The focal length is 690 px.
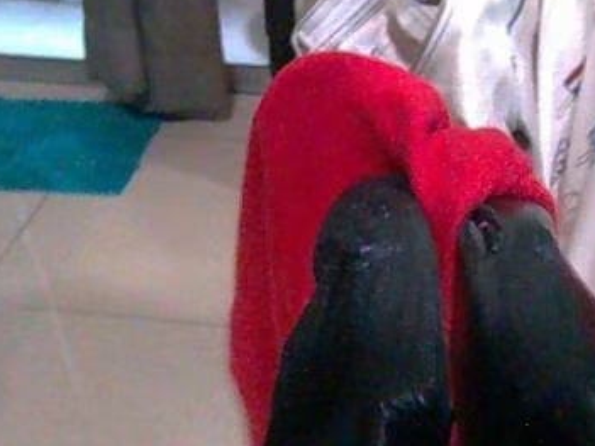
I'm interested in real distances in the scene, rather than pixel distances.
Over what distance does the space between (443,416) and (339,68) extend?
66 millimetres

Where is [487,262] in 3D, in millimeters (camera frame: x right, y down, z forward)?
(20, 4, 71)

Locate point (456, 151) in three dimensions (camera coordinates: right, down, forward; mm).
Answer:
(19, -8, 80)

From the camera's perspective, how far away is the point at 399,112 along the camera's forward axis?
90 millimetres

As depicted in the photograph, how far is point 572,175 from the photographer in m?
0.577

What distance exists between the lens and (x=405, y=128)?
0.282 ft

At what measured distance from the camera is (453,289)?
0.075 metres

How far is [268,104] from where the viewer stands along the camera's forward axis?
0.433ft

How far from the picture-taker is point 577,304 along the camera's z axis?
0.213 ft

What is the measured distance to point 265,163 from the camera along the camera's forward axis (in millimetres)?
132

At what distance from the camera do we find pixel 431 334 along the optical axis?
64mm

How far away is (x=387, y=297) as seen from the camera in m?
0.066

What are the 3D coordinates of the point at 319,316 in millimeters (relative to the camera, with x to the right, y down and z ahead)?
(2, 9, 68)
